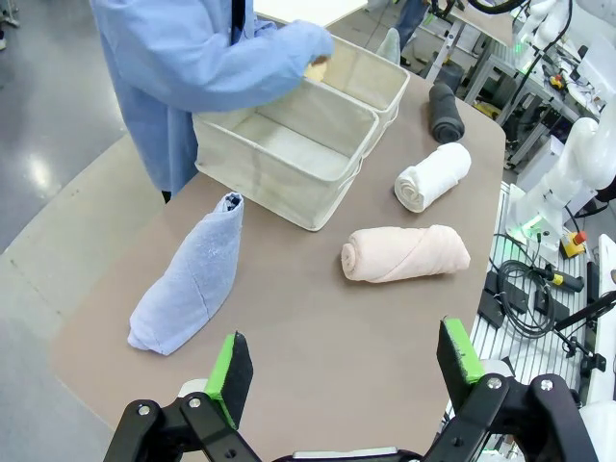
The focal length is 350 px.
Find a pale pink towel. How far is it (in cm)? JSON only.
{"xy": [377, 254], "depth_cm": 54.0}
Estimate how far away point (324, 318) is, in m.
0.546
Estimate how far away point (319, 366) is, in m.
0.504
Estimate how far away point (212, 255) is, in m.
0.412
